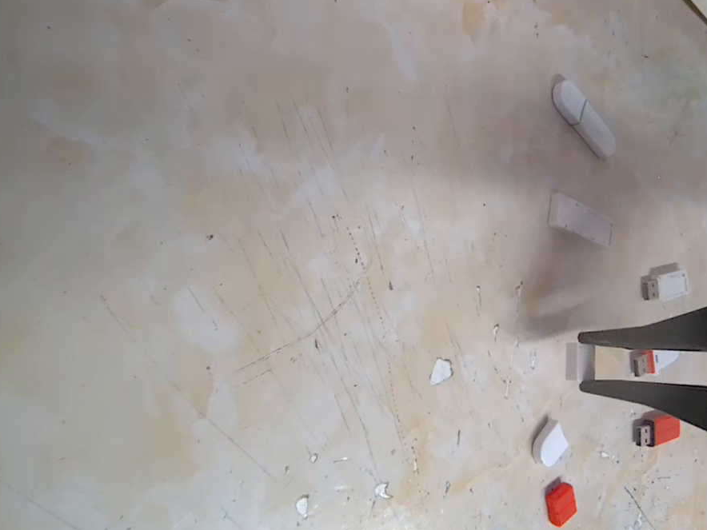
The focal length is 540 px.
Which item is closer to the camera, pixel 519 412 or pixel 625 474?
pixel 519 412

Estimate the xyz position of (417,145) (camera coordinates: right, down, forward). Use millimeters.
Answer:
(31, -52, 248)

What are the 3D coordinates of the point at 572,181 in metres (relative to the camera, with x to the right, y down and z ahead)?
(0.133, -0.048, 0.305)

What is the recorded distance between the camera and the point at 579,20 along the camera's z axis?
0.31m

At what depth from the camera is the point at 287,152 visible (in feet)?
0.71

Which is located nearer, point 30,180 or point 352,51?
point 30,180

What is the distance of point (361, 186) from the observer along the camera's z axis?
0.763 ft

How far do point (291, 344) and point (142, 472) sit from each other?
61 mm

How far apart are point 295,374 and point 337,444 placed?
1.32 inches

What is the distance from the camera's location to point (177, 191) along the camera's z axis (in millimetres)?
197

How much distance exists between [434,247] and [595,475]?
18.0 cm

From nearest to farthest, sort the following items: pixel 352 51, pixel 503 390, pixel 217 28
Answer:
1. pixel 217 28
2. pixel 352 51
3. pixel 503 390

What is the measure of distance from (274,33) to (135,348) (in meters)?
0.12

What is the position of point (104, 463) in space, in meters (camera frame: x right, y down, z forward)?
(-0.073, 0.057, 0.184)

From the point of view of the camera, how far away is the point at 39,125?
7.09 inches

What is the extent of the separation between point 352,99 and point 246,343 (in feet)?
0.34

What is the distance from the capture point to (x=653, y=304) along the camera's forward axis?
0.35 meters

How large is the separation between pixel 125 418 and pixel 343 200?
0.10 meters

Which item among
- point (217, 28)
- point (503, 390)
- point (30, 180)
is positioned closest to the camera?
point (30, 180)

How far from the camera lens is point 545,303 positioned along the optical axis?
28.9cm

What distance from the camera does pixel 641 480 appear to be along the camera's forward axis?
13.09 inches

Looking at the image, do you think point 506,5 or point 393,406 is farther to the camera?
point 506,5

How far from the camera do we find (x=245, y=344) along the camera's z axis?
206mm
